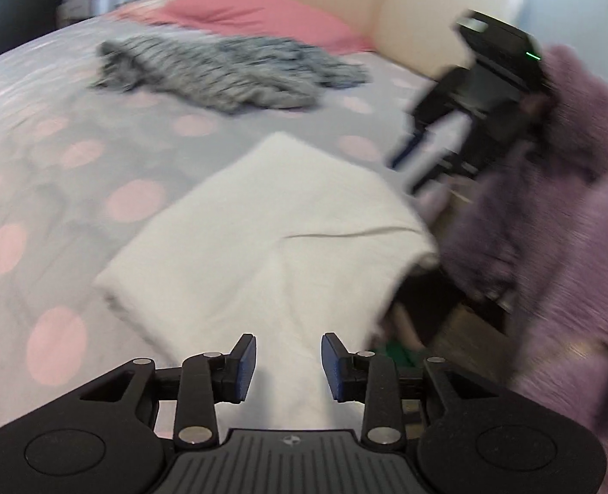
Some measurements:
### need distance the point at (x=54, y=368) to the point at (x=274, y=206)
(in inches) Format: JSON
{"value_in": 9.9}

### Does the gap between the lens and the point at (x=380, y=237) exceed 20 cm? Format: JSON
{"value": true}

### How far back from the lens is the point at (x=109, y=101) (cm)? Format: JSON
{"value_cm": 48.0}

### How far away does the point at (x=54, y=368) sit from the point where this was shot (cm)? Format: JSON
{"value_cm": 19.7}

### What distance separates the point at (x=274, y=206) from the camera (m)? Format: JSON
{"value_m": 0.307}

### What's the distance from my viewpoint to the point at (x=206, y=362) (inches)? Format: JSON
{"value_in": 3.8}

